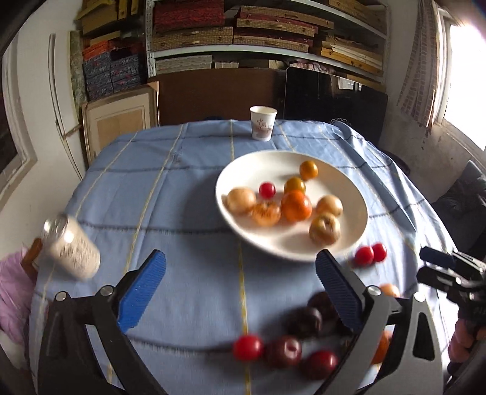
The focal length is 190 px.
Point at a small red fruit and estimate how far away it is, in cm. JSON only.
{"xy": [267, 190], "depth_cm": 29.5}
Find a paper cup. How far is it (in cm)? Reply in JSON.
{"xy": [263, 123], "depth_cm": 44.9}
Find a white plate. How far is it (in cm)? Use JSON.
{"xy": [349, 185], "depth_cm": 31.1}
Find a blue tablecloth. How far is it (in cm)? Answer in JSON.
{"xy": [182, 213], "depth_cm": 28.9}
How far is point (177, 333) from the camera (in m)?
0.159
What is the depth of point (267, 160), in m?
0.369
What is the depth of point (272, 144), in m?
0.475
